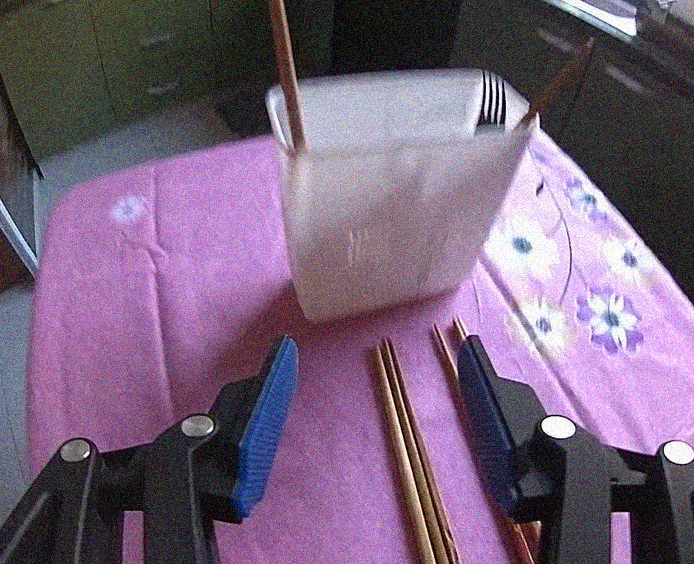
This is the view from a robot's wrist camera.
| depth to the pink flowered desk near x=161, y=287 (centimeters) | 33 |
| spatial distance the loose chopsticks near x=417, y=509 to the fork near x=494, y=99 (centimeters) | 27 |
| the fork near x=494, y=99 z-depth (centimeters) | 24 |
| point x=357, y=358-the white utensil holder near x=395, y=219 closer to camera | white utensil holder near x=395, y=219 |
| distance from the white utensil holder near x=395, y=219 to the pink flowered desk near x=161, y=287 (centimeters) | 21 |
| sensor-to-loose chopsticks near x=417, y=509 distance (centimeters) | 24 |
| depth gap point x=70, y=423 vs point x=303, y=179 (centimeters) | 5 |
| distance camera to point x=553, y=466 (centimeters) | 7 |
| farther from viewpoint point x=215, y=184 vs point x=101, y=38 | point x=101, y=38 |
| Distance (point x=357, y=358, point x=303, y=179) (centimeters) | 15 |
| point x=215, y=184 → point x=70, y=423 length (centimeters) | 26 |
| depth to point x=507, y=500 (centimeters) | 7 |
